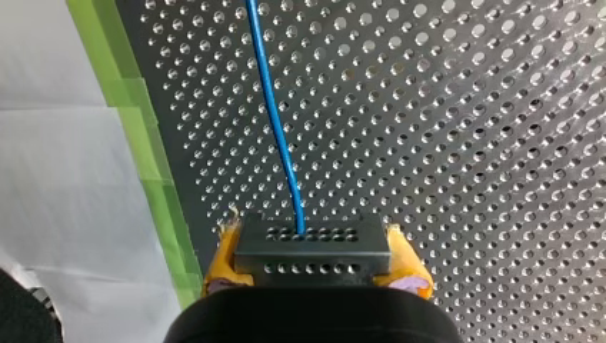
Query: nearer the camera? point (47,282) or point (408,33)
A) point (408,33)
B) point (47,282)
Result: A)
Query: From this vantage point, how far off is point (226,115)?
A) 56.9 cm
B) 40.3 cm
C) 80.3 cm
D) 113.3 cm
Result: B)
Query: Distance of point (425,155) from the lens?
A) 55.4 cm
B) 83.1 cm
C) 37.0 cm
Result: C)
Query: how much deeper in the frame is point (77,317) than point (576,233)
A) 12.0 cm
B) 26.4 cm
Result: B)
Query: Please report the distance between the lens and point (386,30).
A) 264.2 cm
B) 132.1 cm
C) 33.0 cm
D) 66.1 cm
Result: C)
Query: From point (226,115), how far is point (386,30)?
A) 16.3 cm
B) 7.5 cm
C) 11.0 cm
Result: A)
